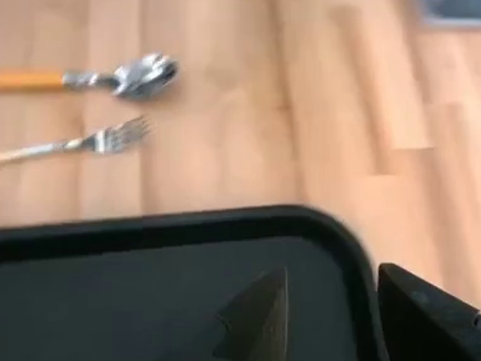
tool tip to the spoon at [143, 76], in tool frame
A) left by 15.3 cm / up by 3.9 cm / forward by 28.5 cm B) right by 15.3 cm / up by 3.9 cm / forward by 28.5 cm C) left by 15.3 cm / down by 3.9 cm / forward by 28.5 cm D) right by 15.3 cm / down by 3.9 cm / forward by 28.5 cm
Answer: A)
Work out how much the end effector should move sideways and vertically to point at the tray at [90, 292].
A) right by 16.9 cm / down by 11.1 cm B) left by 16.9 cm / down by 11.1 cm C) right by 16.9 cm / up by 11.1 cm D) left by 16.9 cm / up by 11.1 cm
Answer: B)
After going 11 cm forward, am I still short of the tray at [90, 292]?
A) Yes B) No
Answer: A)
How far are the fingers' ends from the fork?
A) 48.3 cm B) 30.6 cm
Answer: B)
